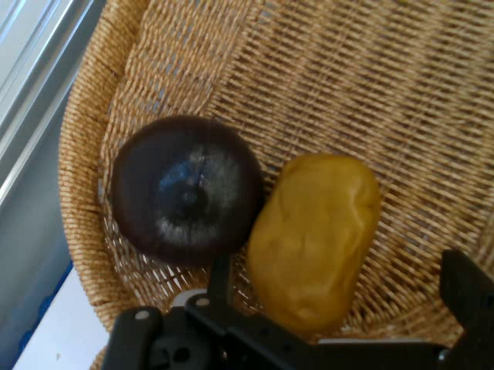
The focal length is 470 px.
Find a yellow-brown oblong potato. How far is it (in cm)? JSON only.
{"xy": [312, 239], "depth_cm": 22.1}
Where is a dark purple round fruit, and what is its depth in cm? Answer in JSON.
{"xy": [184, 190], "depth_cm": 22.3}
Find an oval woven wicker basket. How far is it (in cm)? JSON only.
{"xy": [401, 76], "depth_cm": 26.5}
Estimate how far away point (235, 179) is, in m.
0.23
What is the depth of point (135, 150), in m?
0.23
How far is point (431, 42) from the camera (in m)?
0.26
